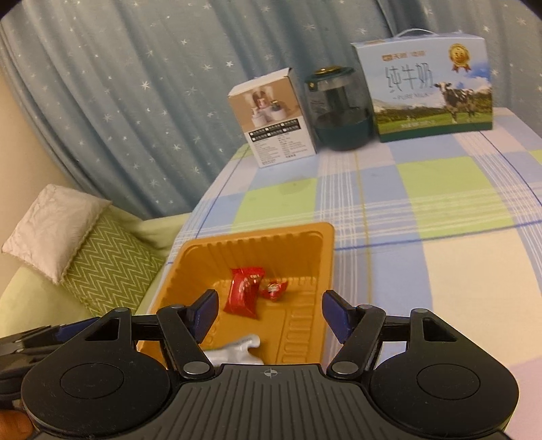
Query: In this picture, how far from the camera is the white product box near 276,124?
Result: 19.1 in
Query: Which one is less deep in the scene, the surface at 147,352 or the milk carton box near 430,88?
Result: the surface at 147,352
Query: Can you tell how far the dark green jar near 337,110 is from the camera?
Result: 16.9 in
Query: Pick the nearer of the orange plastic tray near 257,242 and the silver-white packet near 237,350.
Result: the silver-white packet
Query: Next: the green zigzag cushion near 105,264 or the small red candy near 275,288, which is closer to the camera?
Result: the small red candy
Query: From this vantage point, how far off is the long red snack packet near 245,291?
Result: 11.8 in
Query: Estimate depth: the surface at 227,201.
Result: 20.6 in
